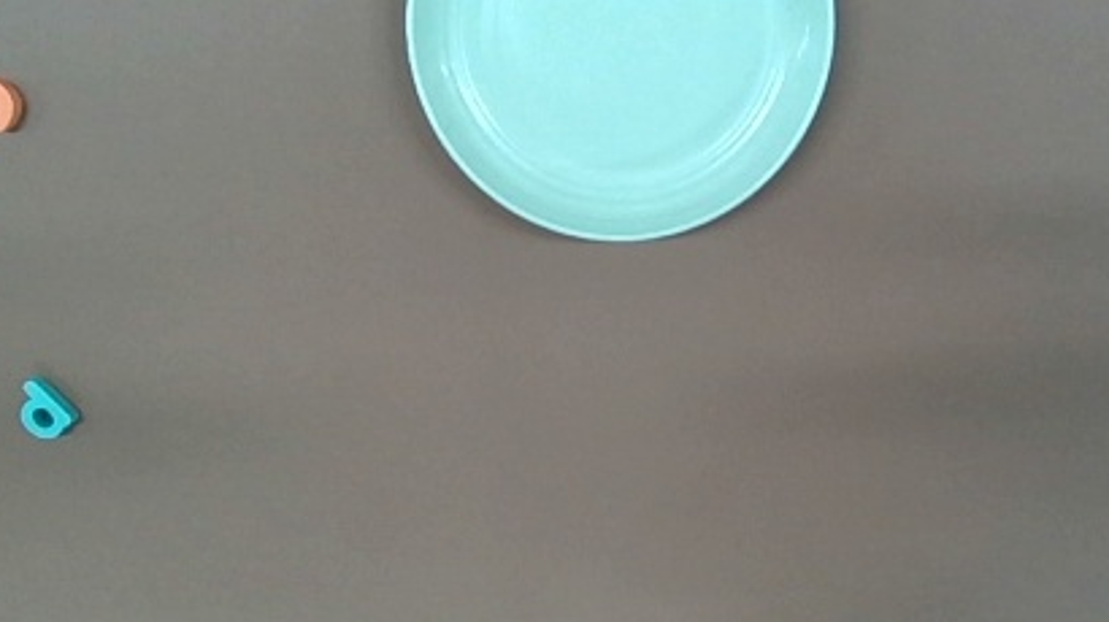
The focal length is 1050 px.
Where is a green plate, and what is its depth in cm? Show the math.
Pixel: (458, 98)
Edges: (404, 21), (837, 21)
Size in pixels = 837 - 404 = 433 px
Physical size ~ 20.0 cm
Distance from the camera = focal length * physical size / size in pixels = 1050 * 20.0 / 433 = 48.5 cm
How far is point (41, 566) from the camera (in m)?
0.598
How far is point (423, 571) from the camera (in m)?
0.595
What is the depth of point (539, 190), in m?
0.518
